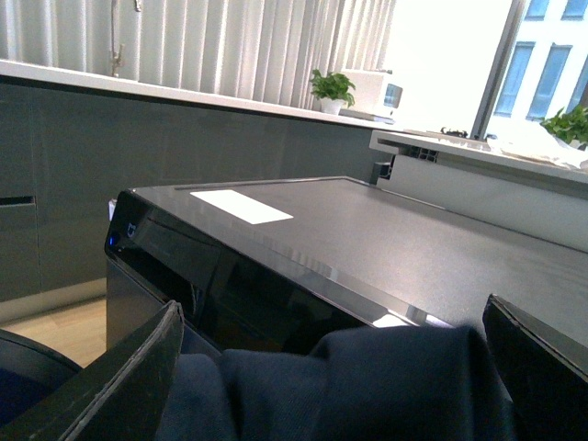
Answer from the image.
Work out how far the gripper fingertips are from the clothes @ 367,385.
The clothes @ 367,385 is located 28 mm from the end effector's fingertips.
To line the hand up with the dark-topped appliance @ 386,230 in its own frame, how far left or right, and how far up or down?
To line the gripper up with the dark-topped appliance @ 386,230 in its own frame, it should move 121 mm right and 196 mm down.
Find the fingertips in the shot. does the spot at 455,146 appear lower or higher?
In the shot, the spot at 455,146 appears higher than the fingertips.
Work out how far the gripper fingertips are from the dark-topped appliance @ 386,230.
The dark-topped appliance @ 386,230 is located 435 mm from the end effector's fingertips.
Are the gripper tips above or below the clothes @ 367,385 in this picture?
In the picture, the gripper tips are above the clothes @ 367,385.
